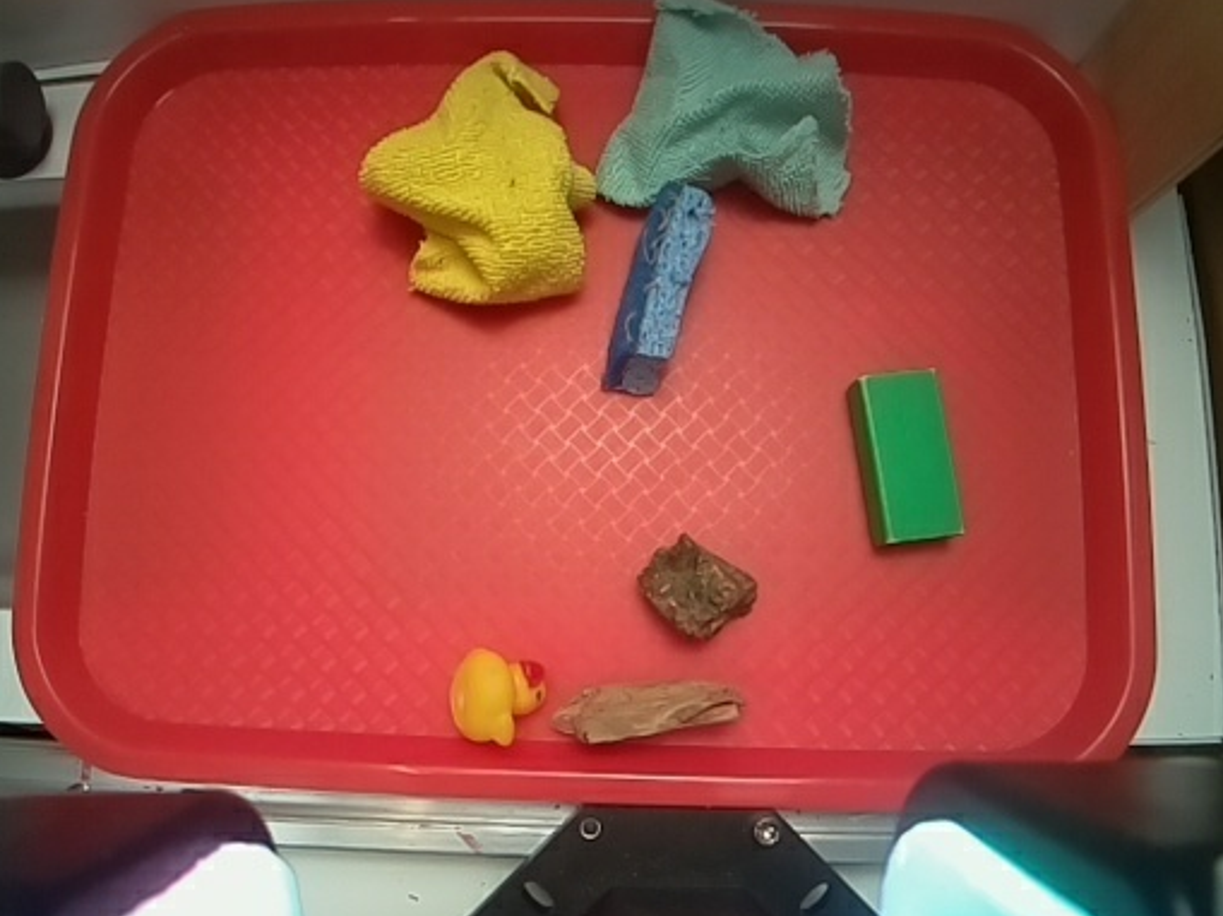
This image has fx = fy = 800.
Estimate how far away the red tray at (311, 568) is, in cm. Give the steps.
True span: about 40.2 cm
Opposite edges: (38, 381), (1141, 416)
Span in the image = sqrt((1141 - 38)^2 + (416 - 381)^2) = 1104 px
Depth = focal length * true span / span in the image = 800 * 40.2 / 1104 = 29.1 cm
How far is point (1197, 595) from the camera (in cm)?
28.6
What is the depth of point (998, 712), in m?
0.278
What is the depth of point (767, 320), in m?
0.294
